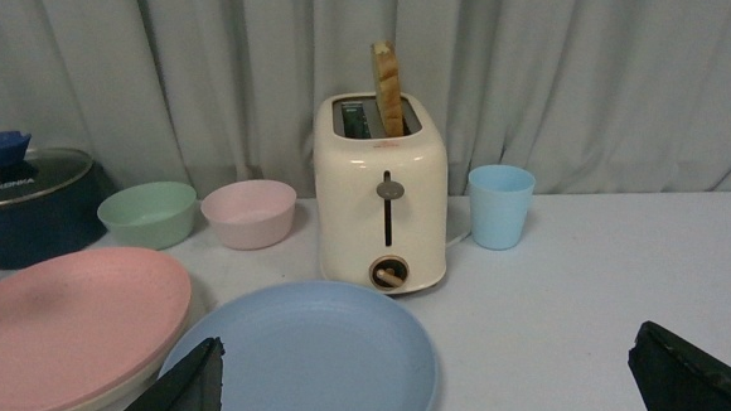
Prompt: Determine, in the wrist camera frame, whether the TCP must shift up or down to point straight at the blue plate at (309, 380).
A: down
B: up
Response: A

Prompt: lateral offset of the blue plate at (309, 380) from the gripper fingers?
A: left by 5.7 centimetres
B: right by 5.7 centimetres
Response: A

